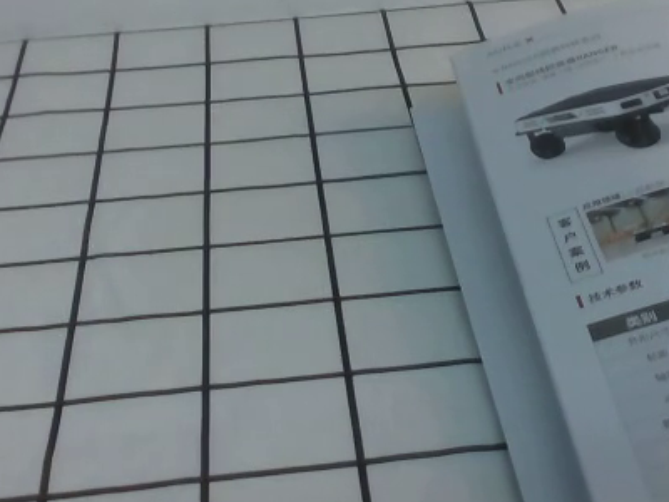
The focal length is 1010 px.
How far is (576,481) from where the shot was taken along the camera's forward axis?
0.310m

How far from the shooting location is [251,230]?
1.389 ft

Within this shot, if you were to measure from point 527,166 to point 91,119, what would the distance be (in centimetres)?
21.8

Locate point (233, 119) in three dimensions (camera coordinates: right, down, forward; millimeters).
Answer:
(-49, -63, 491)

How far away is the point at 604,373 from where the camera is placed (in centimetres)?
32.0

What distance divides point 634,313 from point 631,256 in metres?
0.025

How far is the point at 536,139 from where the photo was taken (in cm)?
41.0

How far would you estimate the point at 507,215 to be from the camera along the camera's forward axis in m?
0.387

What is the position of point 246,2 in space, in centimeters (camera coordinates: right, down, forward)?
(-4.8, -13.6, 56.5)

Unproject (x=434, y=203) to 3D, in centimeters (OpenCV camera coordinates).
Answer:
(4.3, -2.0, 43.3)

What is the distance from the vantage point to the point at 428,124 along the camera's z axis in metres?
0.474

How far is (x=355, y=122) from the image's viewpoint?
484 mm

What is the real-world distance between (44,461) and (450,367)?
0.141m

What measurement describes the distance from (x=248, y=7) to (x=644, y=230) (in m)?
0.294

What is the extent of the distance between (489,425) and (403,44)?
10.51 inches

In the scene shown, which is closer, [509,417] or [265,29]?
[509,417]

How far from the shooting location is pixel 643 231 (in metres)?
0.352

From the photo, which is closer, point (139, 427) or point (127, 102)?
point (139, 427)

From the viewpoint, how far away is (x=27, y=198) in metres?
0.447

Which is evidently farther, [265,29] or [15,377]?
[265,29]

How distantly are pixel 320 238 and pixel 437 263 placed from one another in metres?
0.050
